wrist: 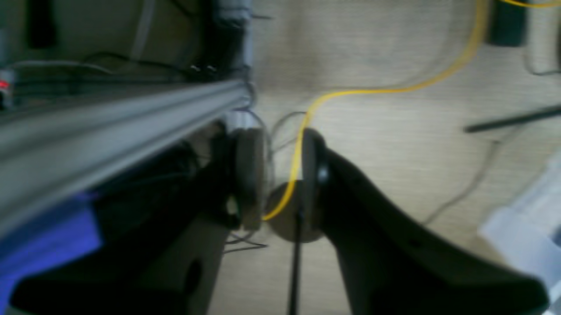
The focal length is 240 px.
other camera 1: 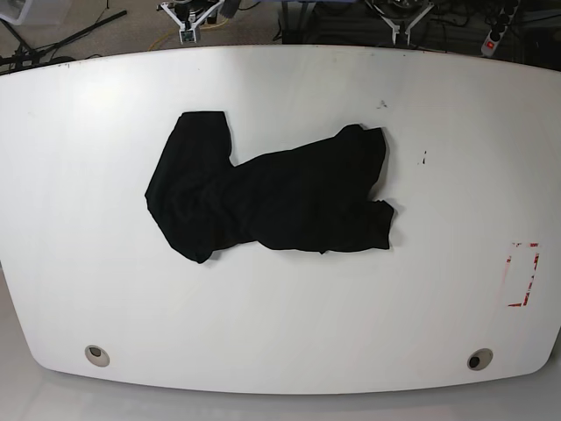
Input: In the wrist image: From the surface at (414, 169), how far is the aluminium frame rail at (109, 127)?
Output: 698 millimeters
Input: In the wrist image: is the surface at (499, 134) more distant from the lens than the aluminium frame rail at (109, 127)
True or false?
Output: True
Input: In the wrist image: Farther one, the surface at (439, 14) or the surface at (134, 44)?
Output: The surface at (134, 44)
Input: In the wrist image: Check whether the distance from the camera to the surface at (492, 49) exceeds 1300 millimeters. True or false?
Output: False
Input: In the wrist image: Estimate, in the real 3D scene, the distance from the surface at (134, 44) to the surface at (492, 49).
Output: 910 millimeters
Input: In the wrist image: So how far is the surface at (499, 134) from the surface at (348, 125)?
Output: 391 millimeters
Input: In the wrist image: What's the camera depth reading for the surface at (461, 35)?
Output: 564 millimeters
